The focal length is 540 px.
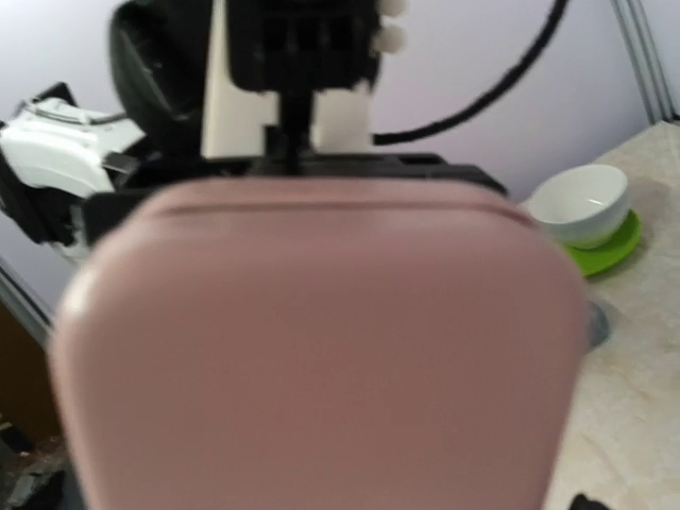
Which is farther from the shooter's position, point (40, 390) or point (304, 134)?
point (40, 390)

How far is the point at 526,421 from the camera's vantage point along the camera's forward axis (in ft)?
0.22

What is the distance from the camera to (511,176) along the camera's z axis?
2.689ft

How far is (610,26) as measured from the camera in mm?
749

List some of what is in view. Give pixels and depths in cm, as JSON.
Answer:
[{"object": "white bowl", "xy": [579, 202], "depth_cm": 63.7}]

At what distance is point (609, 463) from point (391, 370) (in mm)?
418

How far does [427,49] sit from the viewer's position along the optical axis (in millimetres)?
724

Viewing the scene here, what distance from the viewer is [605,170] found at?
60.8 centimetres

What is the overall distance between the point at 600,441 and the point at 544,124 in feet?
1.76

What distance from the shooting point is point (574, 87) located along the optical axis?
779 millimetres

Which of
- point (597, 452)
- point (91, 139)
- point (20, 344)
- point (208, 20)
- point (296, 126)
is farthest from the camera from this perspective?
point (20, 344)

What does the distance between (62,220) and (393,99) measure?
0.48 metres

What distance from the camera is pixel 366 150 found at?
167 millimetres

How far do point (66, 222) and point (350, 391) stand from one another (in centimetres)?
45.6

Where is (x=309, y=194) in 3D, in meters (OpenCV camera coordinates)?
(-0.003, -0.008, 0.071)

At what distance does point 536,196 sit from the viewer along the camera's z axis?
64.7cm

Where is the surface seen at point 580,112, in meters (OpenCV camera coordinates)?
(0.388, -0.226, 0.796)

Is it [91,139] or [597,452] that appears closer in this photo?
[91,139]
